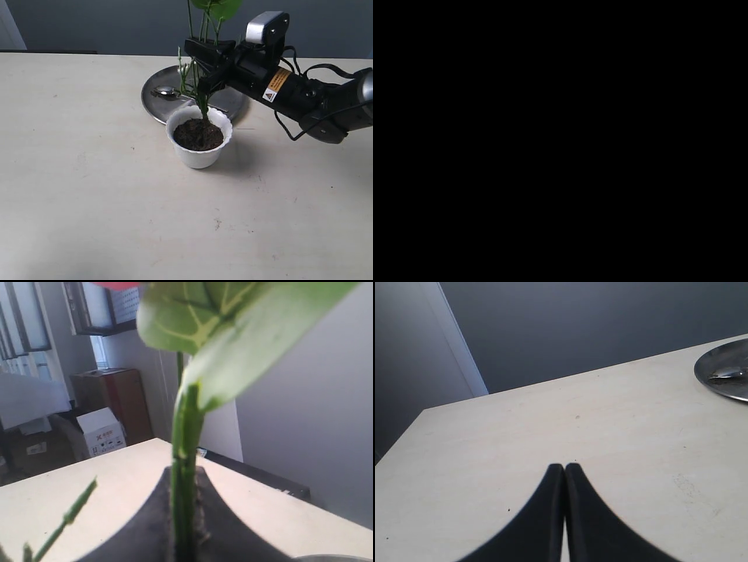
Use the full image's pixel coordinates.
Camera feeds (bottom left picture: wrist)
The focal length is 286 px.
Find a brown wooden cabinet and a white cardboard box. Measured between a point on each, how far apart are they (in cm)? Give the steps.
Brown wooden cabinet: pixel (119, 401), depth ~ 186.3 cm
White cardboard box: pixel (102, 431), depth ~ 166.5 cm
Offset across the image ~ 18.9 cm
Depth offset = 186.3 - 166.5 = 19.8 cm
Distance = sqrt(offset across the image**2 + depth offset**2) = sqrt(18.9**2 + 19.8**2) = 27.4 cm
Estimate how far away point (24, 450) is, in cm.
172.3
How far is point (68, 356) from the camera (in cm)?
283.1
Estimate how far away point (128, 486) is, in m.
0.667
